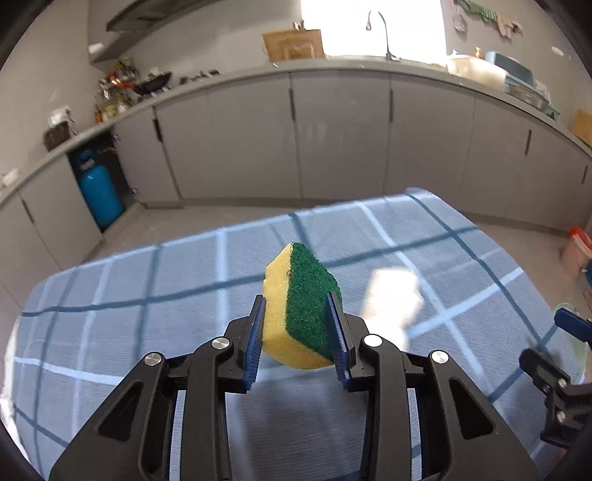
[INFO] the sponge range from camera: 10.9cm
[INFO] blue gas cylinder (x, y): (100, 196)
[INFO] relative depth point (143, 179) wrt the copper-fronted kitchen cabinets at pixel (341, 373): not in frame
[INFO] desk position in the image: (111, 296)
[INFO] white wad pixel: (394, 296)
